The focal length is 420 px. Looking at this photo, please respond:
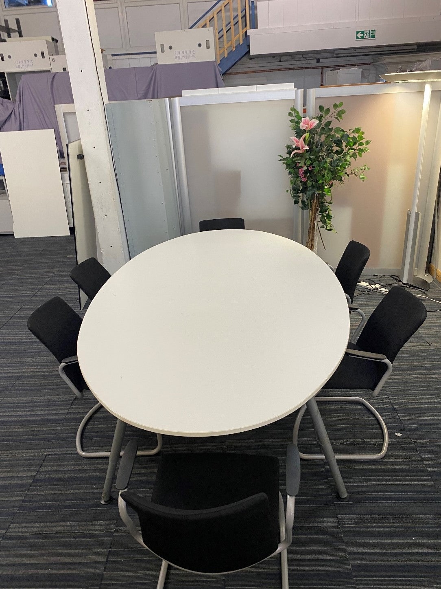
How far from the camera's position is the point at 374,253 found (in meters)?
4.19

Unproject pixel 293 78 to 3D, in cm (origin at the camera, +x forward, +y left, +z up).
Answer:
(768, -135, 397)

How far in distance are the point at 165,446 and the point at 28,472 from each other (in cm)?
74

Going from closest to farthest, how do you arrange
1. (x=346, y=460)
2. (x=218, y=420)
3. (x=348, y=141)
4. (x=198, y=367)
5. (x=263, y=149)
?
1. (x=218, y=420)
2. (x=198, y=367)
3. (x=346, y=460)
4. (x=348, y=141)
5. (x=263, y=149)

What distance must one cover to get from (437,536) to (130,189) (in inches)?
138

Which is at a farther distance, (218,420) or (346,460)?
(346,460)

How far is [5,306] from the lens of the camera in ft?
13.6

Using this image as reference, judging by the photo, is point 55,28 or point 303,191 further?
point 55,28

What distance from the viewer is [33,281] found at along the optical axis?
15.3 ft

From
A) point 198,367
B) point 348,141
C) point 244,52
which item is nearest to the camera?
point 198,367

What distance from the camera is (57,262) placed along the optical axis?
514cm

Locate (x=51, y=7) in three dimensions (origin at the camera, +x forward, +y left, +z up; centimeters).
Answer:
(805, 325, 554)

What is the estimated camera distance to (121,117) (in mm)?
3750

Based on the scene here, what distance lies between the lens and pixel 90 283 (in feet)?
8.86

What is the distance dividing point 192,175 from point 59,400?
2443 millimetres

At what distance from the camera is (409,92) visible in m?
3.60

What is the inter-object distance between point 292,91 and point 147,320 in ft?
9.12

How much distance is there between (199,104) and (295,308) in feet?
8.64

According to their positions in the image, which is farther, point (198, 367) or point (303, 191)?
point (303, 191)

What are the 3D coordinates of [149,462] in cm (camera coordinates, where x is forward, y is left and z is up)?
(225, 38, -91)

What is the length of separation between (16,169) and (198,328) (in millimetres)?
4279

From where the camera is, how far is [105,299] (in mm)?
2219

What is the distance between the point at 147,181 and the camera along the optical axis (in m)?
3.95
